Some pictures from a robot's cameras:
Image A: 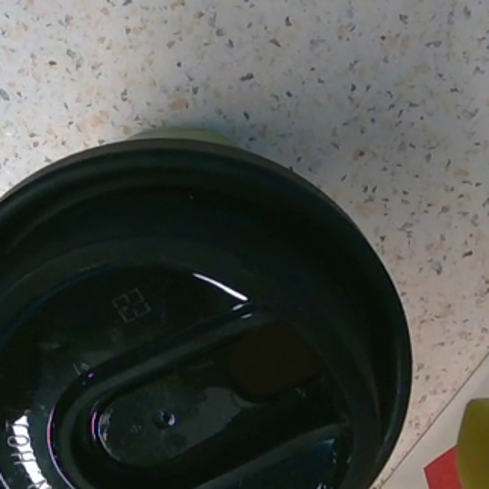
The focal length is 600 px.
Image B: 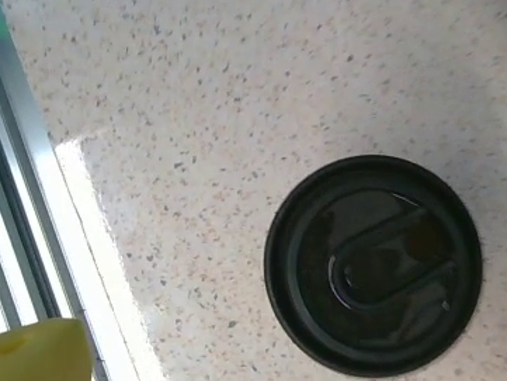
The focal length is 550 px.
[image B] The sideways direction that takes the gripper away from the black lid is left.
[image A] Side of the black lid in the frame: left.
